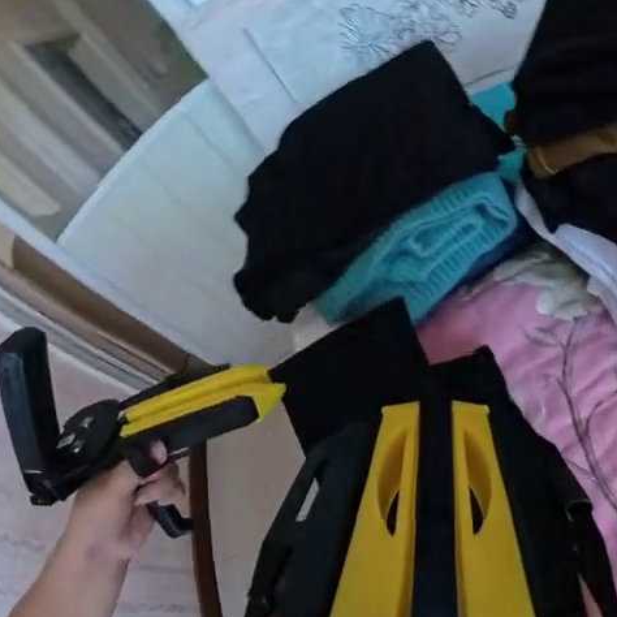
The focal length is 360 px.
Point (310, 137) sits 435 millimetres from the camera.
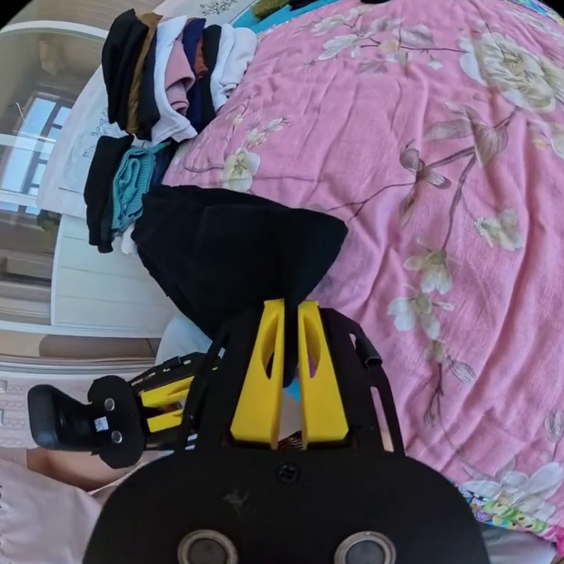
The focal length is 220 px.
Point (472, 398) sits 93 millimetres from the camera.
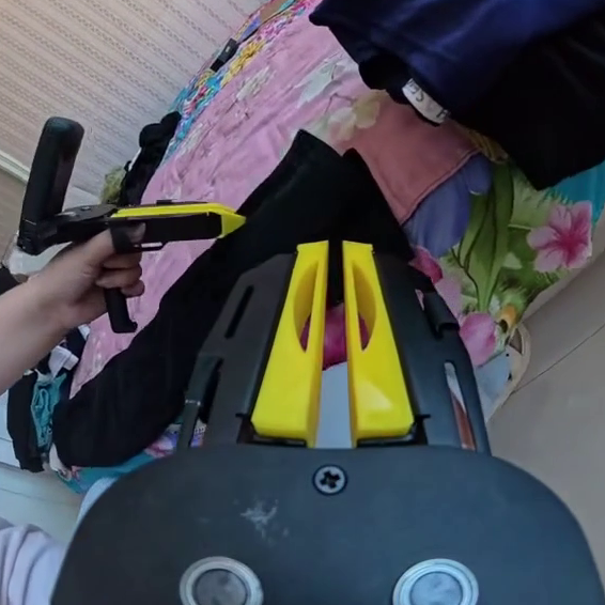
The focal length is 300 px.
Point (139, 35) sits 998 millimetres from the camera.
